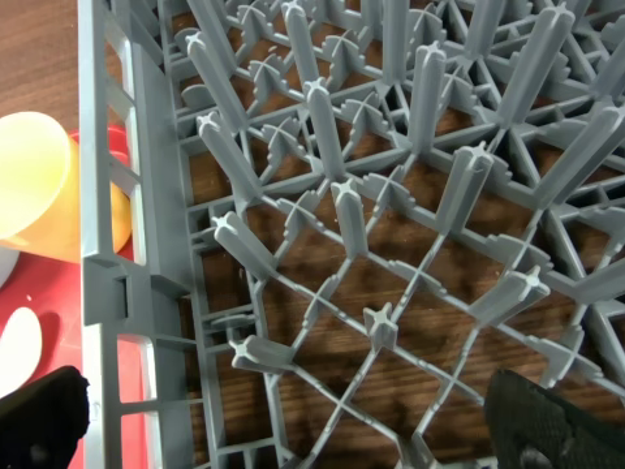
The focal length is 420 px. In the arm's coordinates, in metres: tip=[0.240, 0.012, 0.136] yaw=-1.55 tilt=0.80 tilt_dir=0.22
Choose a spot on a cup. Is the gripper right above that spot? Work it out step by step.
Cup: pixel (16, 197)
Where the gripper would land: (339, 388)
Gap right in the picture ≈ -0.190 m
Gap up in the picture ≈ 0.108 m
Picture right, in the arm's axes = (cos(yaw), sin(yaw)) = (cos(-1.55), sin(-1.55)) = (0.021, -1.000)
Picture up, in the arm's axes = (-sin(yaw), cos(yaw)) = (1.000, 0.021)
Move = gap right × picture right + gap up × picture up = -0.190 × (0.021, -1.000) + 0.108 × (1.000, 0.021) = (0.104, 0.192) m
Goal = tip + move = (0.240, 0.012) + (0.104, 0.192) = (0.344, 0.204) m
Length of the move = √(0.104² + 0.192²) = 0.218 m
Lined up (within 0.02 m)? 0.218 ≥ 0.02, so no
